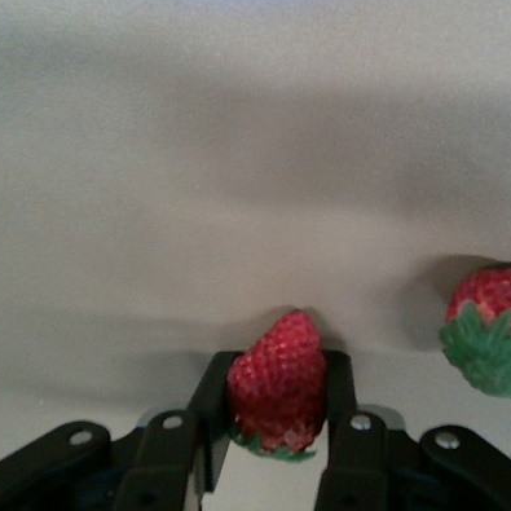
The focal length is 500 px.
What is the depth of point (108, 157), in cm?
13.3
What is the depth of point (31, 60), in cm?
12.4
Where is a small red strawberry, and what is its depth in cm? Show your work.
Pixel: (503, 333)
Edges: (502, 395), (506, 264)
Size in the image = √((506 − 502)² + (395 − 264)²) = 131 px
Real size ≈ 3.3 cm
Depth = focal length × real size / size in the image = 500 × 3.3 / 131 = 12.6 cm
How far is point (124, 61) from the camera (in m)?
0.125
